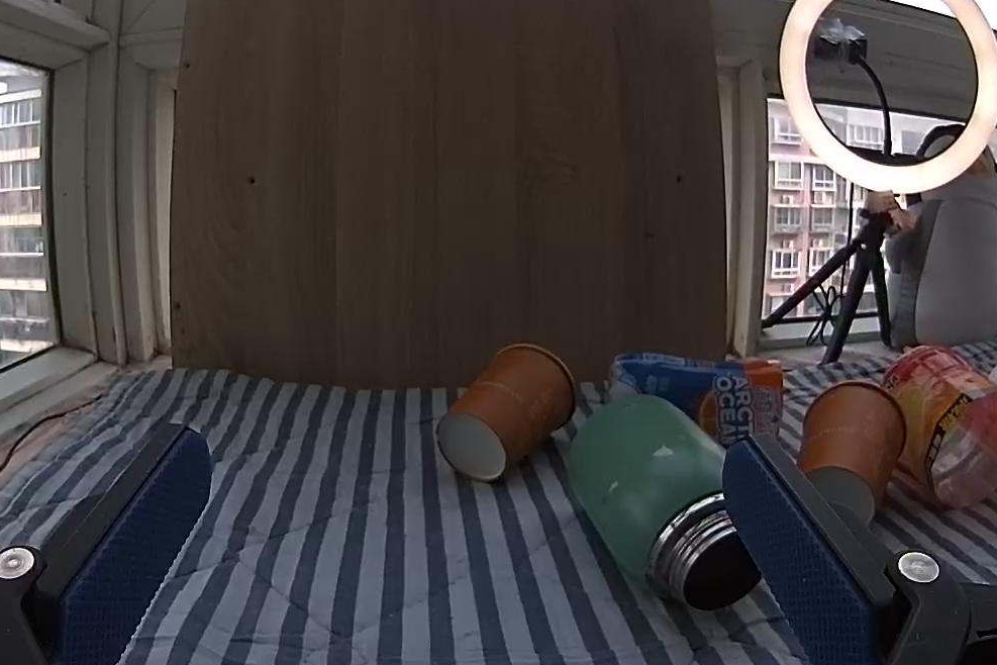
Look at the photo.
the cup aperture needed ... 63 mm.
